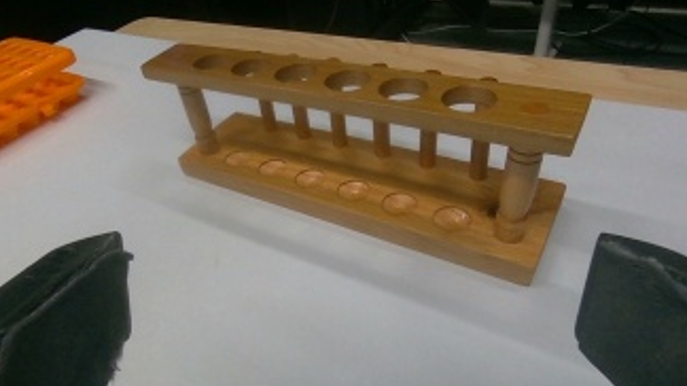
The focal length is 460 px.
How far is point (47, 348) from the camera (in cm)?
6.5
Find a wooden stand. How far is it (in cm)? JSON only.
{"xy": [465, 211], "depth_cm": 24.7}
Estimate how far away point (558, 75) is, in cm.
39.4
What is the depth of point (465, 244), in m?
0.23
